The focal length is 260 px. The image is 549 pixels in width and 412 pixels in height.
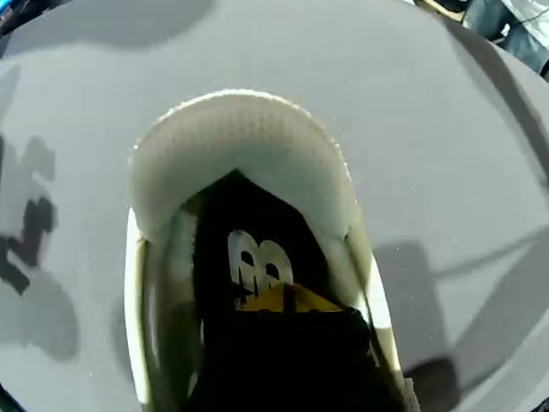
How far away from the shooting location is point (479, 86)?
0.200 m

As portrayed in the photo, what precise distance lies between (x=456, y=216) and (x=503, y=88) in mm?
230

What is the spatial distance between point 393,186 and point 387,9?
224 millimetres

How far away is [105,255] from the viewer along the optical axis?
0.472 ft

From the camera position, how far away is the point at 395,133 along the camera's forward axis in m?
0.176

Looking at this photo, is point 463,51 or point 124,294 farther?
point 463,51

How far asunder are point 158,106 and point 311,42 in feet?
0.452

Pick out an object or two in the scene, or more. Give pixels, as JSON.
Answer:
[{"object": "black insole", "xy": [252, 261]}, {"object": "white heel collar", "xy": [239, 134]}]

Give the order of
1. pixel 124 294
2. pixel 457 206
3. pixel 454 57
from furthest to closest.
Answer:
pixel 454 57
pixel 457 206
pixel 124 294

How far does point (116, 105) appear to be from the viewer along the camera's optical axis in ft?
0.539

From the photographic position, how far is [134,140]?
0.526 feet

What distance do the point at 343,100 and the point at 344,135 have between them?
0.031 meters

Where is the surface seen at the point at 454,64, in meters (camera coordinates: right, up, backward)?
(0.199, 0.159, -0.202)

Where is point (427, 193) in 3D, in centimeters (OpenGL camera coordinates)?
(11.5, 0.8, -16.8)

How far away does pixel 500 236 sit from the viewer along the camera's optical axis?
0.166 metres

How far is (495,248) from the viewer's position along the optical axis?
16.4 centimetres

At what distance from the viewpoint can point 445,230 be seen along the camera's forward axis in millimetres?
164

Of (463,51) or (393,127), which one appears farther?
(463,51)
